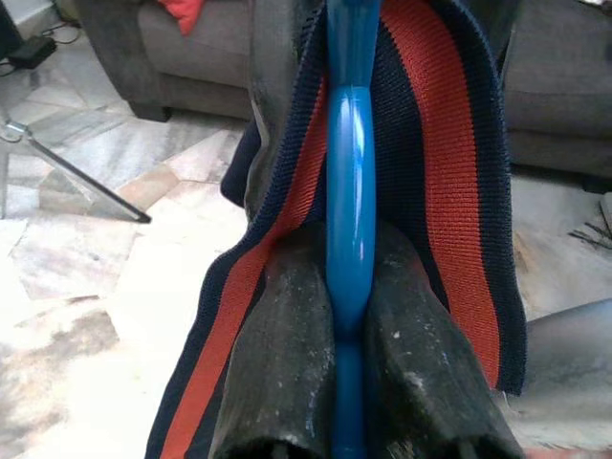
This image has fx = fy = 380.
Prompt: Straight-line distance, pixel (341, 244) to the striped collar at (430, 163) in millimetres? Format: JSON
Response: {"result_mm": 35}

Prompt: i need the depth for pixel (20, 410)
Measure in millimetres. Format: JSON
Response: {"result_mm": 755}

Prompt: delta depth the striped collar at (430, 163) vs pixel (341, 244) in millimetres? Format: JSON
Response: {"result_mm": 20}

Prompt: Estimate how far from the lens pixel (92, 365) is. Measure in millimetres. Format: JSON
Response: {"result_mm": 813}

Prompt: please estimate depth for pixel (322, 16)
Measure in millimetres. Format: JSON
Response: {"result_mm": 74}

Prompt: How far away from the viewer does pixel (173, 280) sit in millimetres? Format: JSON
Response: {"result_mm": 945}

Prompt: Depth to pixel (32, 388), please. Measure in millimetres. Format: JSON
Response: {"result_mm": 782}

Prompt: How far back from the lens is pixel (163, 321) in millimetres? Format: JSON
Response: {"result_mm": 879}

